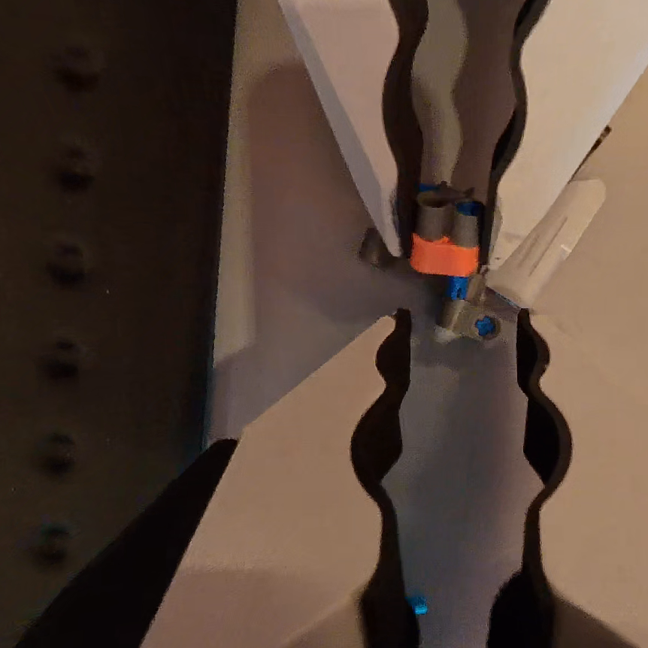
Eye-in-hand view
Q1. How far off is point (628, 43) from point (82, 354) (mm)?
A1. 130 mm

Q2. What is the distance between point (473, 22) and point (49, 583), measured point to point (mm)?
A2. 174 mm

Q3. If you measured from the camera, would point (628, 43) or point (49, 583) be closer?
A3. point (628, 43)

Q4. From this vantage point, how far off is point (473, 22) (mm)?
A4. 162 mm

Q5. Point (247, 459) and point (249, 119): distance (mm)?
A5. 107 mm

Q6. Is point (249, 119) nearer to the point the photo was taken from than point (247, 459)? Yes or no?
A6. no

